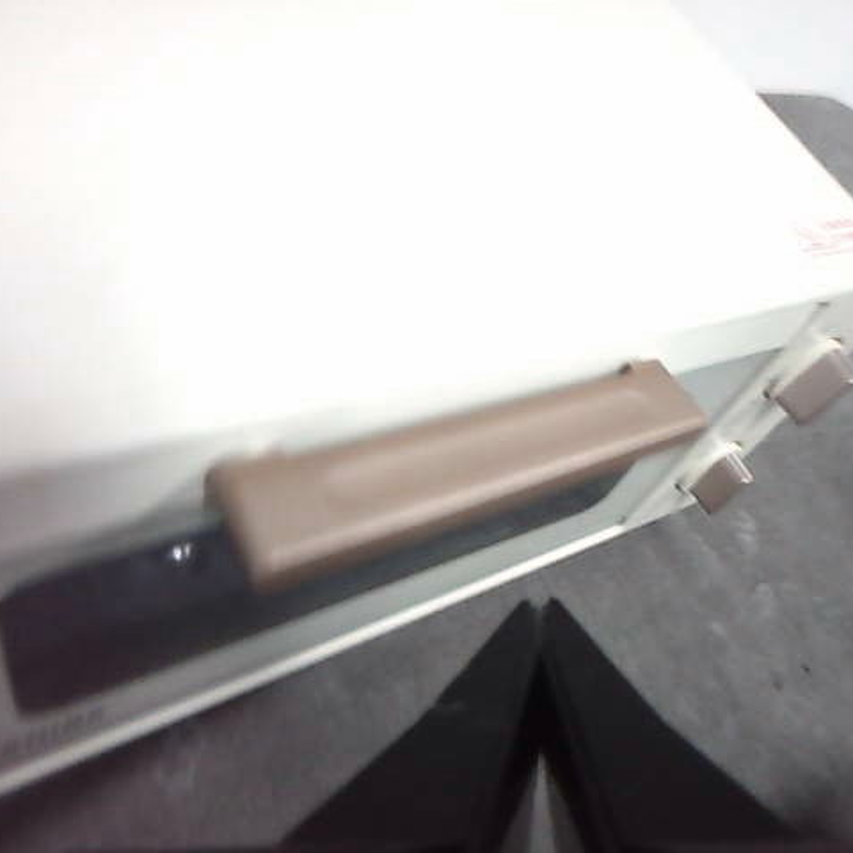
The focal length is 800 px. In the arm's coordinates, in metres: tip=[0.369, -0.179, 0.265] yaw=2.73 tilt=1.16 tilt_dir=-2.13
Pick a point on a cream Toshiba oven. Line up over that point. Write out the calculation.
Cream Toshiba oven: at (372, 306)
Where the gripper would land: (490, 708)
Error right in the image ≈ -0.036 m
Error up in the image ≈ 0.091 m
Image right, in the arm's axes = (cos(yaw), sin(yaw)) = (cos(2.73), sin(2.73)) = (-0.916, 0.400)
Image up, in the arm's axes = (-sin(yaw), cos(yaw)) = (-0.400, -0.916)
Move = error right × image right + error up × image up = -0.036 × (-0.916, 0.400) + 0.091 × (-0.400, -0.916) = (-0.003, -0.098) m
Target = tip + move = (0.369, -0.179) + (-0.003, -0.098) = (0.366, -0.277) m
Length of the move = √((-0.003)² + (-0.098)²) = 0.098 m
Lined up already (within 0.02 m)? 0.098 ≥ 0.02, so no
